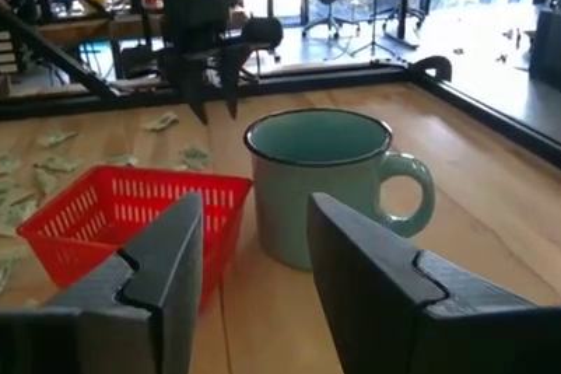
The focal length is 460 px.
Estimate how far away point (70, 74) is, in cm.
71.9
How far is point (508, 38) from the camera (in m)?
3.93
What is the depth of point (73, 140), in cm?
63.9
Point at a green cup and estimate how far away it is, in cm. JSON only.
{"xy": [318, 149], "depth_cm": 40.0}
